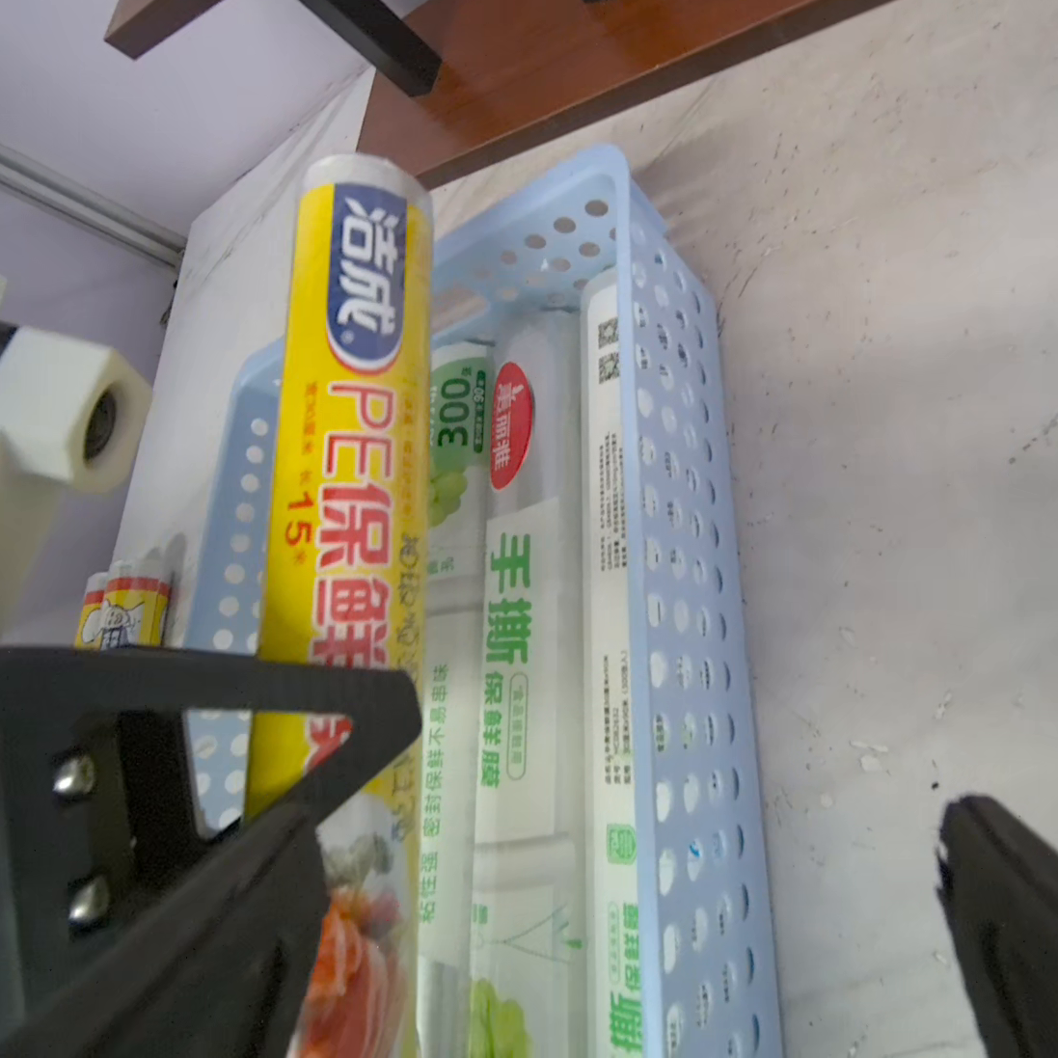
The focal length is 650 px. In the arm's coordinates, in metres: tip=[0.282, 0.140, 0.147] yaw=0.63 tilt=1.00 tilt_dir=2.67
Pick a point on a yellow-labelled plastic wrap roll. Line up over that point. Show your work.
Yellow-labelled plastic wrap roll: at (345, 561)
Where the gripper would land: (884, 792)
Offset right in the picture ≈ -0.089 m
Offset up in the picture ≈ 0.051 m
Picture right, in the arm's axes = (cos(yaw), sin(yaw)) = (cos(0.63), sin(0.63)) = (0.808, 0.589)
Picture up, in the arm's axes = (-sin(yaw), cos(yaw)) = (-0.589, 0.808)
Move = offset right · picture right + offset up · picture up = -0.089 · (0.808, 0.589) + 0.051 · (-0.589, 0.808) = (-0.102, -0.011) m
Target = tip + move = (0.282, 0.140) + (-0.102, -0.011) = (0.180, 0.129) m
Distance to move = √((-0.102)² + (-0.011)²) = 0.103 m
Lined up before the move (within 0.02 m)? 0.103 ≥ 0.02, so no
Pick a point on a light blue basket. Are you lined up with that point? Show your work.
Light blue basket: at (577, 224)
Where the gripper would land: (884, 792)
Offset right in the picture ≈ -0.068 m
Offset up in the picture ≈ 0.181 m
Picture right, in the arm's axes = (cos(yaw), sin(yaw)) = (cos(0.63), sin(0.63)) = (0.808, 0.589)
Picture up, in the arm's axes = (-sin(yaw), cos(yaw)) = (-0.589, 0.808)
Move = offset right · picture right + offset up · picture up = -0.068 · (0.808, 0.589) + 0.181 · (-0.589, 0.808) = (-0.162, 0.106) m
Target = tip + move = (0.282, 0.140) + (-0.162, 0.106) = (0.120, 0.246) m
Distance to move = √((-0.162)² + 0.106²) = 0.194 m
Lined up (within 0.02 m)? 0.194 ≥ 0.02, so no
